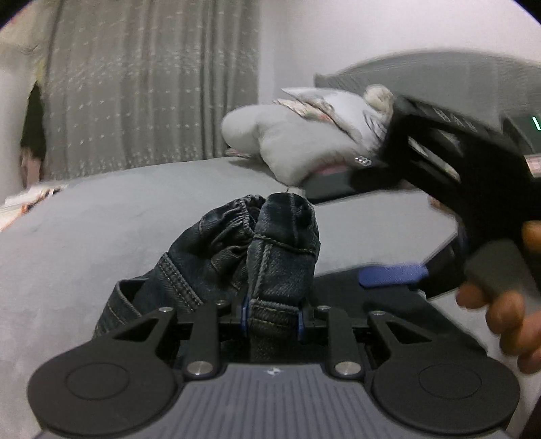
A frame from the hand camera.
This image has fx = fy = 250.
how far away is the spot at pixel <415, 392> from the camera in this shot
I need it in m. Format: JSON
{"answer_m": 0.05}

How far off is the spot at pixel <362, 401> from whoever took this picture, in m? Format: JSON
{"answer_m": 0.05}

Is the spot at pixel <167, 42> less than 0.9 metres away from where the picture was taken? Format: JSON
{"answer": false}

